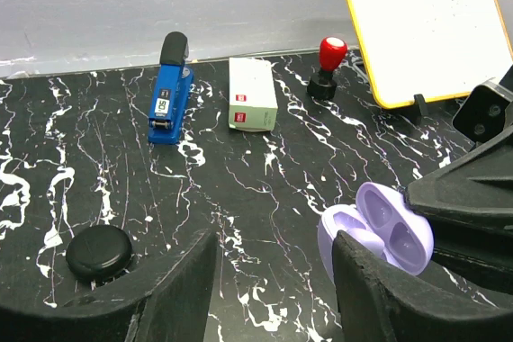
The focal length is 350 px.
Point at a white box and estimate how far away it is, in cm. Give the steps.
Pixel: (252, 92)
Endpoints: (229, 94), (274, 94)
Size in pixels = 274 - 229 = 45 px
Real size ~ 5.4 cm
Distance from the camera = focal length * real size / size in pixels = 350 * 5.4 / 45 = 42.0 cm
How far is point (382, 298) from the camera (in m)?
0.080
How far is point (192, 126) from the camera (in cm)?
42.0
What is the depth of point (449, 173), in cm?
16.3
